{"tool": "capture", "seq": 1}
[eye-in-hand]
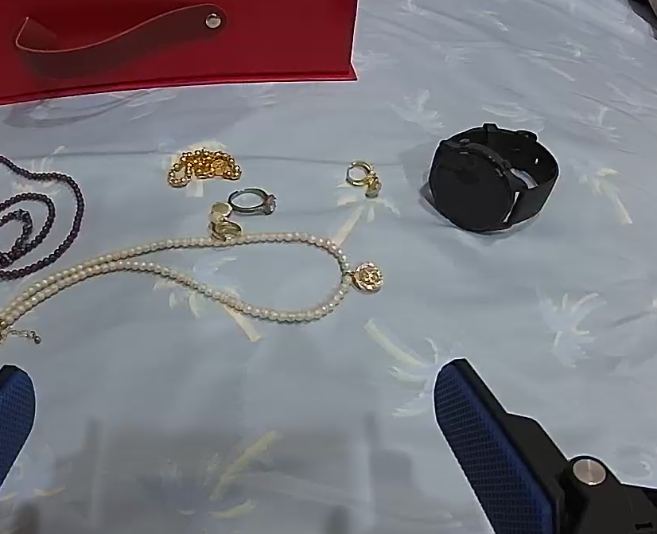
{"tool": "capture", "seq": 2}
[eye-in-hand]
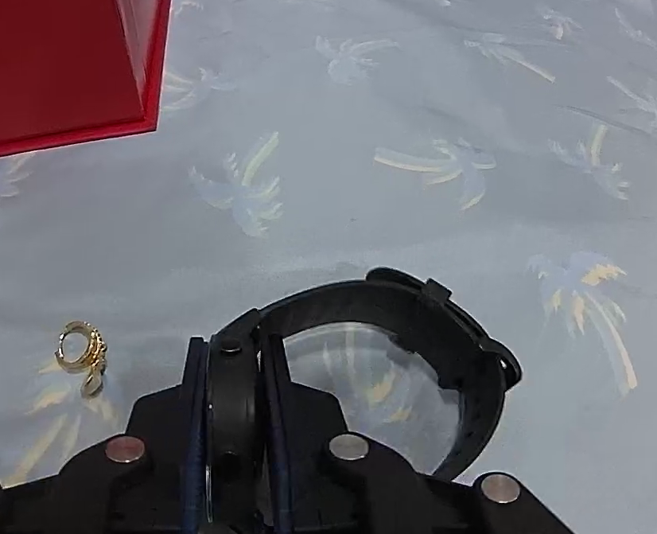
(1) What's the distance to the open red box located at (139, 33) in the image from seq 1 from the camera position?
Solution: 0.261 metres
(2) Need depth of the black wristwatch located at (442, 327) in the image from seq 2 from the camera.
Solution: 0.137 metres
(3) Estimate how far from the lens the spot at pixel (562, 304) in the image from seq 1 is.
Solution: 0.229 metres
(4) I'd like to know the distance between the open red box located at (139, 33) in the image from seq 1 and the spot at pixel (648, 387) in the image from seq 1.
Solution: 0.346 metres
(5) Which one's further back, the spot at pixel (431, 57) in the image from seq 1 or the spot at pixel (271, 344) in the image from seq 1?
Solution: the spot at pixel (431, 57) in the image from seq 1
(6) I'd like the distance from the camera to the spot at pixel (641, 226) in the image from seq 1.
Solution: 0.271 metres
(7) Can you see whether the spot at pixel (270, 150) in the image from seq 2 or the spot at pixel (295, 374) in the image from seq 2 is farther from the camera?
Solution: the spot at pixel (270, 150) in the image from seq 2
